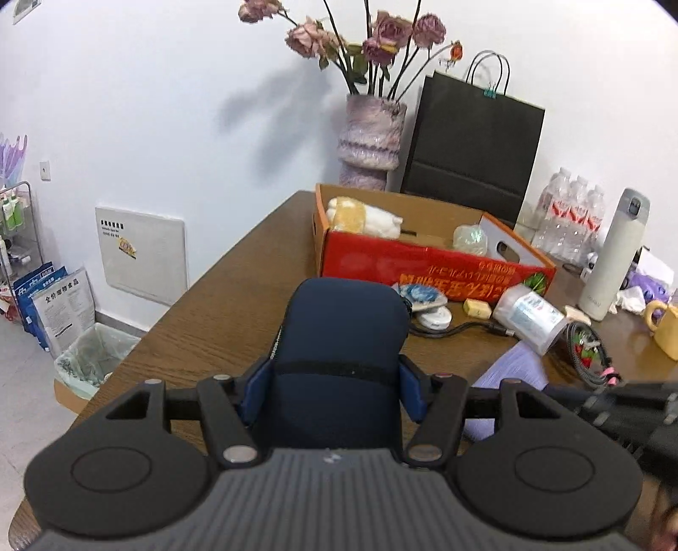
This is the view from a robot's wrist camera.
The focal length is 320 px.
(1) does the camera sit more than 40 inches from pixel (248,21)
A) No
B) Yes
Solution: A) No
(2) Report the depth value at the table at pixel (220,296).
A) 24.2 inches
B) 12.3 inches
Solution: B) 12.3 inches
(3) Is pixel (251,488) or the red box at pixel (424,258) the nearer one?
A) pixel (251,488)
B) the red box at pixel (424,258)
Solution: A) pixel (251,488)
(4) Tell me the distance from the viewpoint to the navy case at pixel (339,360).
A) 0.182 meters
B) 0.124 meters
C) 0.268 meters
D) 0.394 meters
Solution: B) 0.124 meters
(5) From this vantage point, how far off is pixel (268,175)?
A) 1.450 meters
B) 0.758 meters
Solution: B) 0.758 meters
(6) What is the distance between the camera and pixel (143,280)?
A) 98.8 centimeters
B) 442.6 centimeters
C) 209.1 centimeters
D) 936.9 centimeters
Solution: A) 98.8 centimeters
